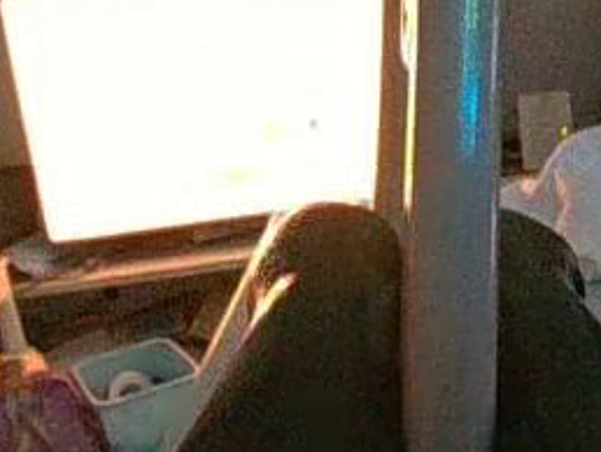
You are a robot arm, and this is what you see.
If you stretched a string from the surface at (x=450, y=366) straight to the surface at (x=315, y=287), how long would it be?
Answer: 14 mm
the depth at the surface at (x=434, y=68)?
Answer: 69 mm
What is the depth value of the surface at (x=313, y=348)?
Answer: 69 mm
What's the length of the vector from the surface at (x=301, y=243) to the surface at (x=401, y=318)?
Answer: 15 mm
